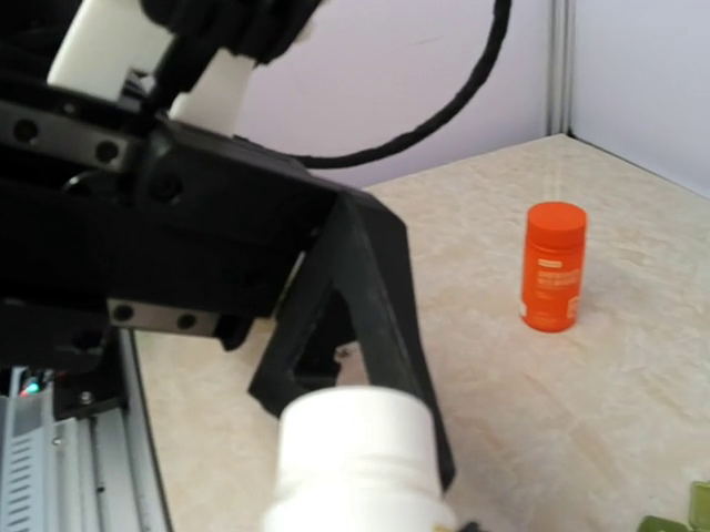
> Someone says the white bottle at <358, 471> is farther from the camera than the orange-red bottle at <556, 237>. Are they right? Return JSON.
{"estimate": "no"}
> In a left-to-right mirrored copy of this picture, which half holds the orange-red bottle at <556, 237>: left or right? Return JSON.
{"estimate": "left"}
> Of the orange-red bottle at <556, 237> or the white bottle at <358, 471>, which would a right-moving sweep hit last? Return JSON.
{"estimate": "the orange-red bottle"}
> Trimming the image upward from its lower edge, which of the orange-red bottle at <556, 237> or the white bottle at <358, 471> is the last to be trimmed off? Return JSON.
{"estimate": "the orange-red bottle"}
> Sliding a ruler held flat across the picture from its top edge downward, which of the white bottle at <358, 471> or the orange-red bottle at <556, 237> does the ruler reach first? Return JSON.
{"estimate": "the orange-red bottle"}
